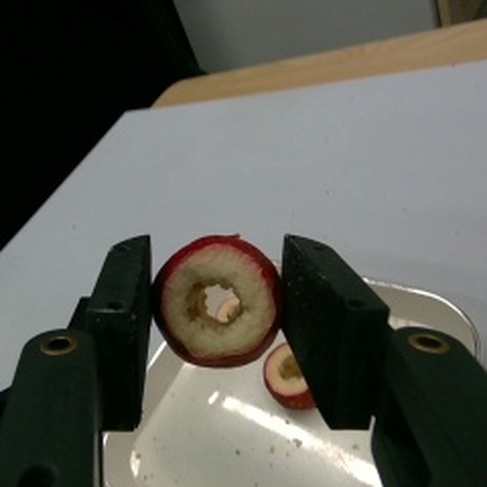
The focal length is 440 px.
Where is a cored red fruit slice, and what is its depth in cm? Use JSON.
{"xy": [218, 260], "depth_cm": 8.3}
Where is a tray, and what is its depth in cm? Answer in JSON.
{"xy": [218, 437], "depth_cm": 22.1}
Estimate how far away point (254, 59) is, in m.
1.626
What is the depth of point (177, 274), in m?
0.084
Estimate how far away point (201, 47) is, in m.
1.703
